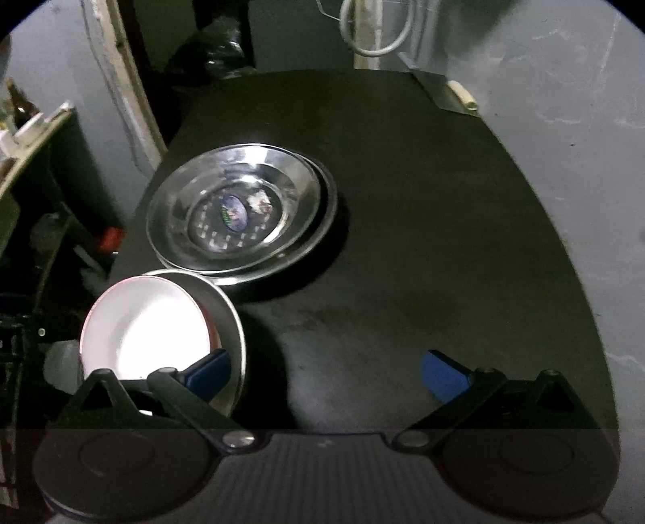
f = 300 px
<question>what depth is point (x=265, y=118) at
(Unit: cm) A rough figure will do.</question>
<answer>That's 38 cm.</answer>
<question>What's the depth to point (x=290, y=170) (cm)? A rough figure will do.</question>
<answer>About 28 cm from the camera.</answer>
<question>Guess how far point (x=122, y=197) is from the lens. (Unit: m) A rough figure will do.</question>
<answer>About 0.97 m.</answer>
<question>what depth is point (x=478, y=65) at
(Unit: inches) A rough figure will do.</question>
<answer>It's roughly 14 in from the lens.</answer>
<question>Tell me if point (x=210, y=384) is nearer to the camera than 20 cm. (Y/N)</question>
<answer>Y</answer>
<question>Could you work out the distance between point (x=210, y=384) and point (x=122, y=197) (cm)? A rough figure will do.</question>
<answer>That's roughly 123 cm.</answer>
